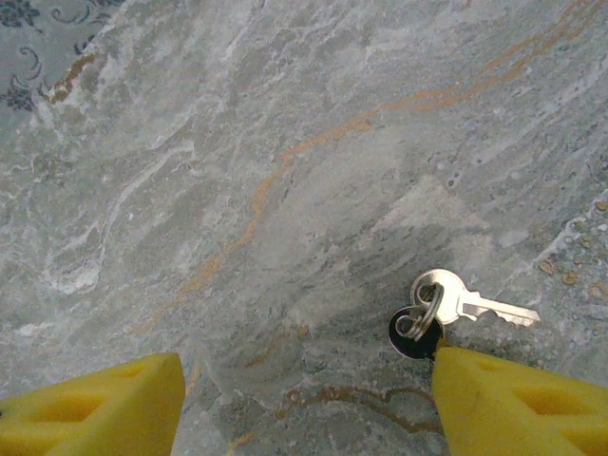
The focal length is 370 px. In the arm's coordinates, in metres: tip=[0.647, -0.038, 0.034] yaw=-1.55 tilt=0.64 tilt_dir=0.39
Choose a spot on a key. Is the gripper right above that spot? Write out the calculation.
Key: at (459, 303)
Where the gripper would land: (318, 361)
Offset right in the picture ≈ 0.037 m
Offset up in the picture ≈ 0.015 m
Picture right, in the arm's axes = (cos(yaw), sin(yaw)) = (cos(-1.55), sin(-1.55)) = (0.021, -1.000)
Picture up, in the arm's axes = (-sin(yaw), cos(yaw)) = (1.000, 0.021)
Move = offset right × picture right + offset up × picture up = 0.037 × (0.021, -1.000) + 0.015 × (1.000, 0.021) = (0.016, -0.037) m
Goal = tip + move = (0.647, -0.038) + (0.016, -0.037) = (0.663, -0.075) m
Length of the move = √(0.016² + (-0.037)²) = 0.040 m
Lined up (within 0.02 m)? 0.040 ≥ 0.02, so no
